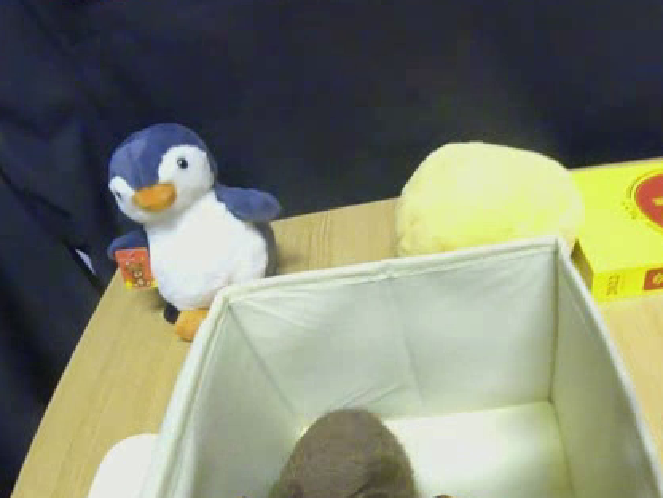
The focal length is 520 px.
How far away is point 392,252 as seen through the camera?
527 mm

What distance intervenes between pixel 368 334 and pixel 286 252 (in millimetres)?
299

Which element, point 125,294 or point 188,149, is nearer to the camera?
point 188,149

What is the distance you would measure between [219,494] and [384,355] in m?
0.131

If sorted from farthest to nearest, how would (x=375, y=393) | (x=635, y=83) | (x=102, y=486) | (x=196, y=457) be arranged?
(x=635, y=83)
(x=102, y=486)
(x=375, y=393)
(x=196, y=457)

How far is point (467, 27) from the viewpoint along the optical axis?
0.543 meters

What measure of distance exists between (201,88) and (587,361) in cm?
59.3

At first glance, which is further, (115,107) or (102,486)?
(115,107)

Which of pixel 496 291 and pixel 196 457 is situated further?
pixel 496 291

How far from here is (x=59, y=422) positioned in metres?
0.449

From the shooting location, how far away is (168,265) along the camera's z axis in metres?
0.471

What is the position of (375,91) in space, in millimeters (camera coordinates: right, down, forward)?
(52, -221, 612)

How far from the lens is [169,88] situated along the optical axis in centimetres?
64.3

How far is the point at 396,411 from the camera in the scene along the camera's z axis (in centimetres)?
32.7

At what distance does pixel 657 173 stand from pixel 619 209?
0.099 metres

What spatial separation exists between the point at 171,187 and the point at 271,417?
0.240 metres

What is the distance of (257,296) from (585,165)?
54.1cm

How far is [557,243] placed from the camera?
235 mm

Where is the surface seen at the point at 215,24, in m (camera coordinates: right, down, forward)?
(-0.141, -0.317, 0.577)

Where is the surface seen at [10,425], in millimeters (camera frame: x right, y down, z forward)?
(-544, 324, 711)

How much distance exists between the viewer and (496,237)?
376mm

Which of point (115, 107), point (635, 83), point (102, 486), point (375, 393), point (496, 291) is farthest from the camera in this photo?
point (115, 107)

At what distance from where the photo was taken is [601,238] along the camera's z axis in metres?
0.412
